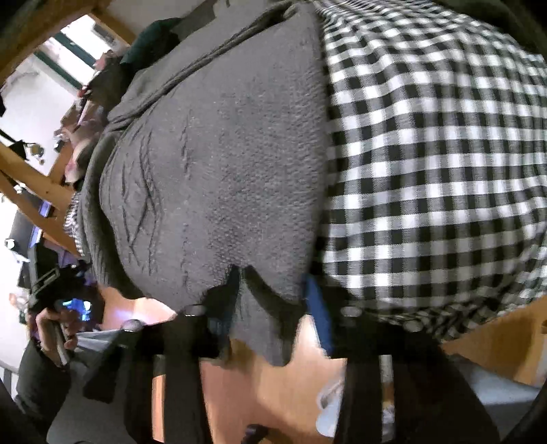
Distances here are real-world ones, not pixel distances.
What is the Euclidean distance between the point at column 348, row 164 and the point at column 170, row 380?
101mm or so.

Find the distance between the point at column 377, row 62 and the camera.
That's 68mm.

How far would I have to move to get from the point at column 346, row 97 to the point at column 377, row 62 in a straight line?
Somewhere around 27mm.

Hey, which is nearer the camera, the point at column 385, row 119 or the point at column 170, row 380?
the point at column 170, row 380

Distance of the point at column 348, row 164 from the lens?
83mm from the camera.

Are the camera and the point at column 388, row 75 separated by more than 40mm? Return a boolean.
true

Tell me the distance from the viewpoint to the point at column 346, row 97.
Somewhere near 78mm.

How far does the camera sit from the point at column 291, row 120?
Roughly 89mm.

